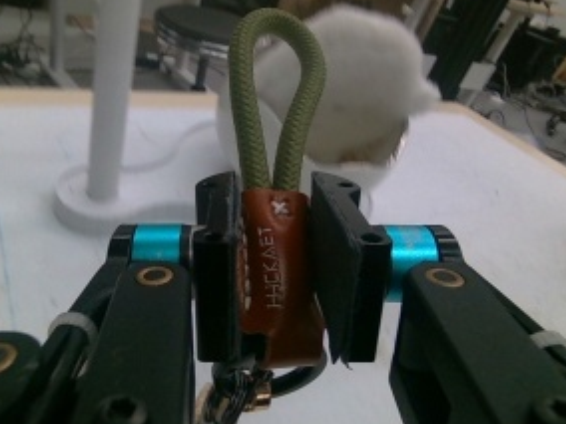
| the keychain @ (274,257) → the spot at pixel (158,16) length | 118 cm |
| nearest pick (the keychain @ (274,257), the spot at pixel (156,76)) | The keychain @ (274,257) |
| lens-to-spot at pixel (158,16) distance | 110 cm |
| camera range to the spot at pixel (228,22) | 121 cm |
| farther target (the spot at pixel (371,423), the spot at pixel (465,225)) | The spot at pixel (465,225) |
| the spot at pixel (22,315) depth estimate | 20 cm |
